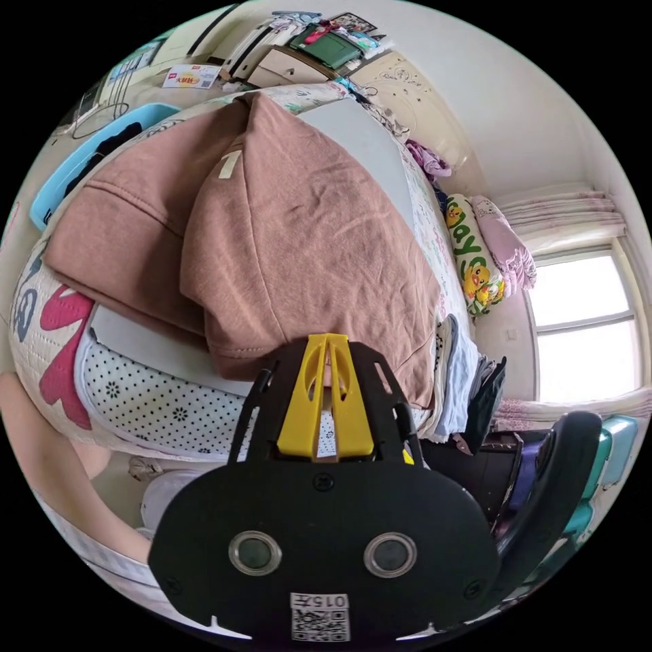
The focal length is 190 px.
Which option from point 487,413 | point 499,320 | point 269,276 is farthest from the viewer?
point 499,320

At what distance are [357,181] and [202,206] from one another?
0.809 feet

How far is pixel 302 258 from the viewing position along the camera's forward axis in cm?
17.6

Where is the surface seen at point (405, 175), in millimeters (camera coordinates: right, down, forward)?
(361, -737, 668)

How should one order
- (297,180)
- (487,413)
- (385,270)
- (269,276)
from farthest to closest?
(487,413), (385,270), (297,180), (269,276)

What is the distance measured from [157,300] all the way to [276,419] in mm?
112

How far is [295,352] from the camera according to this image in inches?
4.20

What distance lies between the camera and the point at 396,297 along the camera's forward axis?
0.281 m

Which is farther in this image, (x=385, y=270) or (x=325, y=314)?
(x=385, y=270)

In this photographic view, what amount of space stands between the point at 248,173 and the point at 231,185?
0.026 m

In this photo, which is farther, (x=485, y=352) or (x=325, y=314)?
(x=485, y=352)

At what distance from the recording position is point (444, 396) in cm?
48.6

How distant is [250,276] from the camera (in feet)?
0.432

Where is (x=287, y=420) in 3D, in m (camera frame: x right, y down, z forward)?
(-0.016, 0.035, 0.070)

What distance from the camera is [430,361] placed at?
34.5 cm

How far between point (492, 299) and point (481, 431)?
3.572 feet

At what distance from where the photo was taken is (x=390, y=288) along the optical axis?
27.0 centimetres

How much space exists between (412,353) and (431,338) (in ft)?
0.293

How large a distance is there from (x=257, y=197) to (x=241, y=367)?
0.463 feet

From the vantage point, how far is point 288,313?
160 mm

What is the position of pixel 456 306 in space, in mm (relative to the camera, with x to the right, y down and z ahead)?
(653, -134, 840)

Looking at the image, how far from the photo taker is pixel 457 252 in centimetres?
116.8

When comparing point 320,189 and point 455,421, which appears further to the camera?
point 455,421
